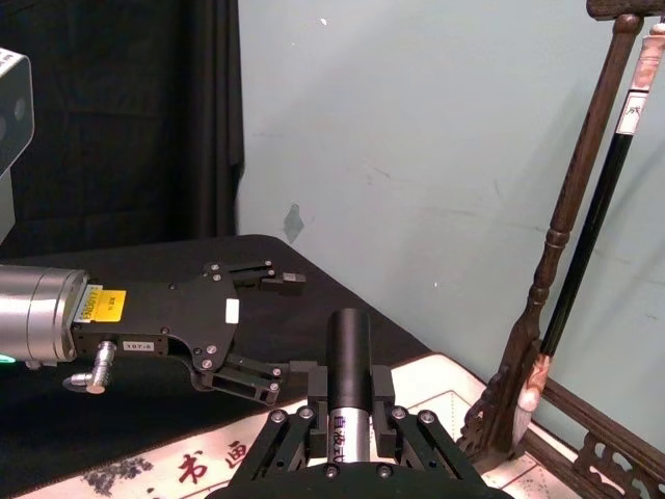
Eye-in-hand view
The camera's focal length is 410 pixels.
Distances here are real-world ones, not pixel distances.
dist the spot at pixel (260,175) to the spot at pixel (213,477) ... 63 centimetres
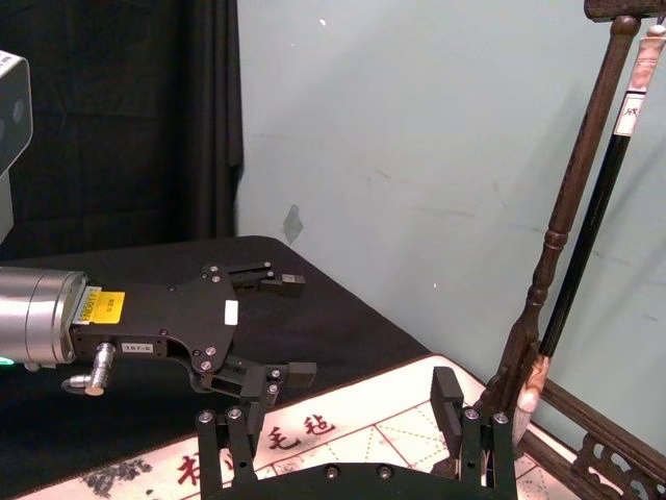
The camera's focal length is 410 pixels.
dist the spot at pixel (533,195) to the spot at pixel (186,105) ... 69 centimetres
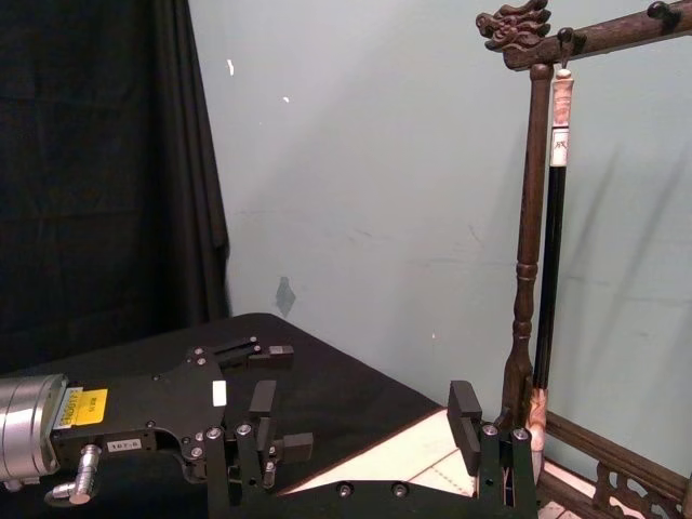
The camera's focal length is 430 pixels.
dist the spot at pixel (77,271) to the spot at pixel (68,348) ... 15 centimetres
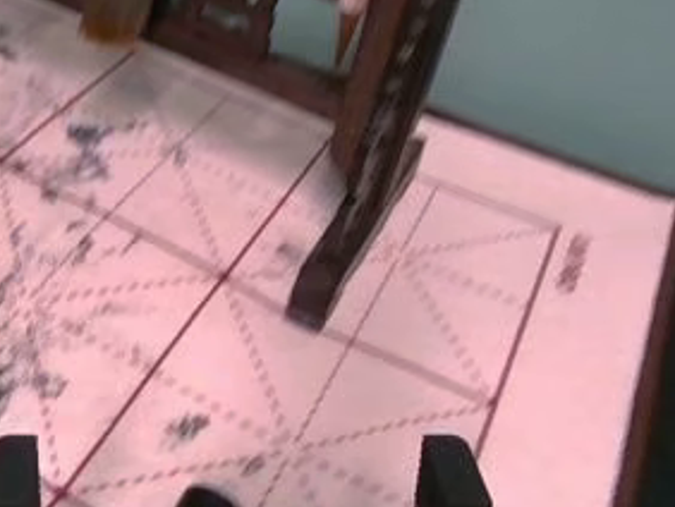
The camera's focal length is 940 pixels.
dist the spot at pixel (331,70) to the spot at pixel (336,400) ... 12 centimetres
